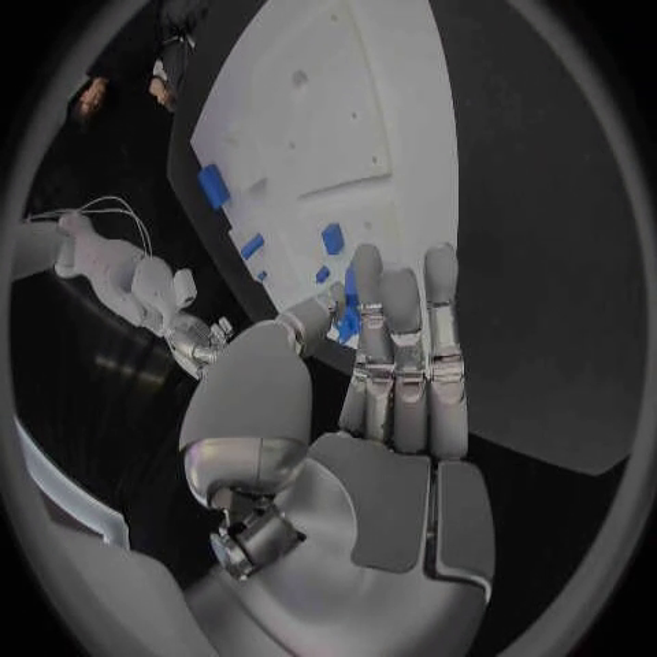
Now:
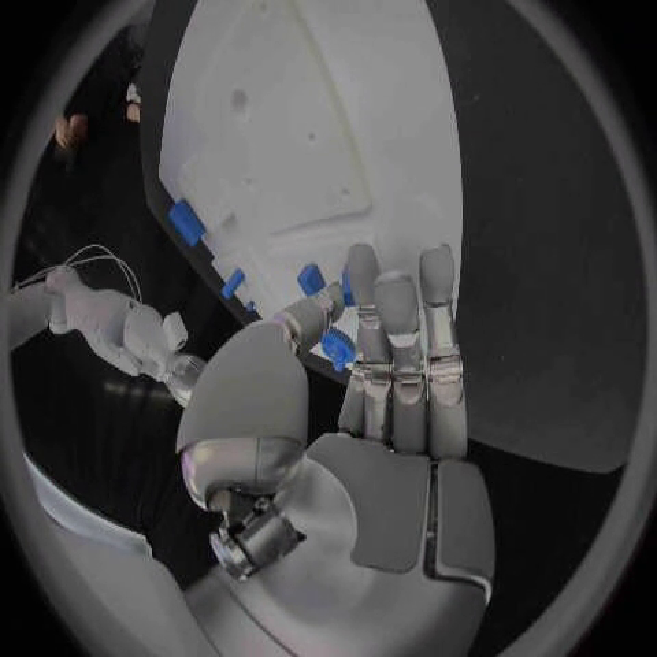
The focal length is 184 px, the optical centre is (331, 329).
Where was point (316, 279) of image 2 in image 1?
[337, 239]
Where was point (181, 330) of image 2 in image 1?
[191, 286]
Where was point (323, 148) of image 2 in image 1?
[361, 125]
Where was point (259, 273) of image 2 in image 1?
[279, 237]
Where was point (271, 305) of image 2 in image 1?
[285, 275]
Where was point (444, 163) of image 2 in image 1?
[446, 146]
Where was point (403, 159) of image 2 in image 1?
[417, 141]
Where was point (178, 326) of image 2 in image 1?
[189, 282]
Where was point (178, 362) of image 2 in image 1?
[182, 320]
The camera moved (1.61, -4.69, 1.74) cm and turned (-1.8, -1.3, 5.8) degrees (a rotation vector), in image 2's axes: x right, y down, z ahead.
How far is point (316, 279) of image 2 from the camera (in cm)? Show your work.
Match in image 1: (337, 239)
Lens distortion: too large to triangulate
Depth ≈ 15.4 cm
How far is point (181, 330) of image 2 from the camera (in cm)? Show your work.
Match in image 1: (191, 286)
Lens distortion: too large to triangulate
Depth ≈ 27.3 cm
